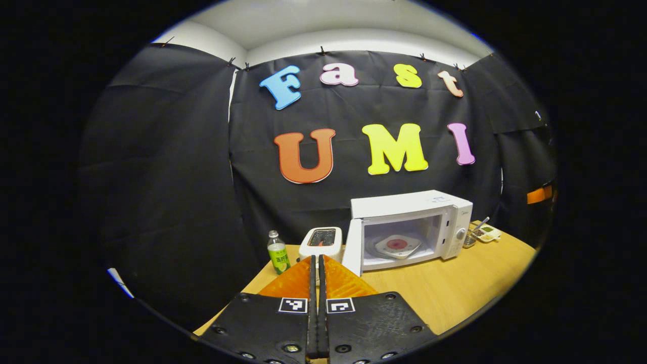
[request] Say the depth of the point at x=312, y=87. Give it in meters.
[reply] Estimated at 0.733 meters.
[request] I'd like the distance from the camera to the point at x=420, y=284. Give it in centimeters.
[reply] Close to 32.9 centimeters.
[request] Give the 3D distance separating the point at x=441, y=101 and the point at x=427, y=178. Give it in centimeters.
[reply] ~57.6 centimeters
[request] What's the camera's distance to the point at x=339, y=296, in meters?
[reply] 0.074 meters.
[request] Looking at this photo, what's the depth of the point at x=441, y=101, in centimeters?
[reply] I'd say 66.5 centimeters.
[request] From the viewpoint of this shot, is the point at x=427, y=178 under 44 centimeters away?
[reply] no
